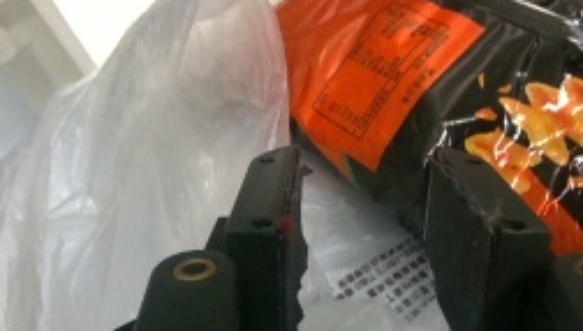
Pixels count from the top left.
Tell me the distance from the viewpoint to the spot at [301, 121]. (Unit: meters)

0.191 m

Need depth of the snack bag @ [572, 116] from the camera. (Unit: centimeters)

14.1 cm

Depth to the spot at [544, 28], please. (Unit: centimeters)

15.9 cm

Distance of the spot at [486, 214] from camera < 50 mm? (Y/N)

N

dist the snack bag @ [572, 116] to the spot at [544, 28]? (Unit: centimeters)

3.5 cm

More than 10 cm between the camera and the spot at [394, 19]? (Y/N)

Y

